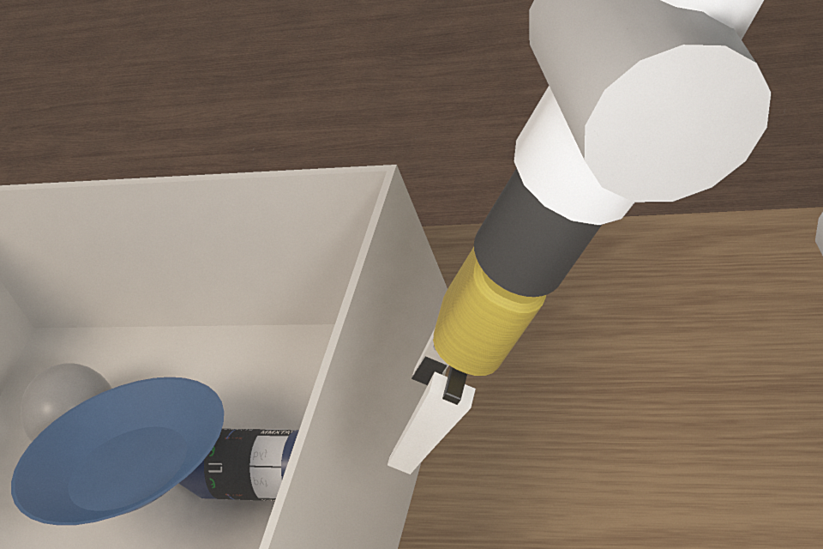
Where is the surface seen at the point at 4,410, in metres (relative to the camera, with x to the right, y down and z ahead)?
(-0.340, 0.114, 1.288)

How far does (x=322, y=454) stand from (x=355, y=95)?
1.943 m

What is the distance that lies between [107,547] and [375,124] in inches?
67.09

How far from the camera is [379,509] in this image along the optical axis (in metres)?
1.049

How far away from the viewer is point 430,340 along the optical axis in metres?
0.861

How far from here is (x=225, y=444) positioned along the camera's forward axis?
1.117 m

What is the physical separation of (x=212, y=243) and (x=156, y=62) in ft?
6.566

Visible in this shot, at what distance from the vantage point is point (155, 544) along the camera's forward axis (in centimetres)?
114.1

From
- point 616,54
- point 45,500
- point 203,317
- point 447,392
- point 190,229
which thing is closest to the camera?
point 616,54

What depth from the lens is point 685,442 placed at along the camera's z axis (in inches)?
42.06

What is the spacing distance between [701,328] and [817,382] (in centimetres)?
9.9

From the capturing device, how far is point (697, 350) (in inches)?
44.10

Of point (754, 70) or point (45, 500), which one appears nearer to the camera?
point (754, 70)

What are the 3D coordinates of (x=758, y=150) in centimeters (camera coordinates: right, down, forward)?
(55.3, -19.7, 245.4)

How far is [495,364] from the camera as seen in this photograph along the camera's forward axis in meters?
0.777

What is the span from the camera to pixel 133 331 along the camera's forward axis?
4.290 ft

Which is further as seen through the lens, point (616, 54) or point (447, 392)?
point (447, 392)

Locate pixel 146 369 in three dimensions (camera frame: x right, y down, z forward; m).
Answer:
(-0.219, 0.078, 1.271)

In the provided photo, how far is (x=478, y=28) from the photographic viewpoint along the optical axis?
9.469 ft

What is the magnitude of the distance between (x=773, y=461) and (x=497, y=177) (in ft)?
5.196

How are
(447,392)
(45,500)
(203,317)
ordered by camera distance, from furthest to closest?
(203,317) → (45,500) → (447,392)

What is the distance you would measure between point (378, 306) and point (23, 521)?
0.355 metres

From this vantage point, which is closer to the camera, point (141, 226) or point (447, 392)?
point (447, 392)
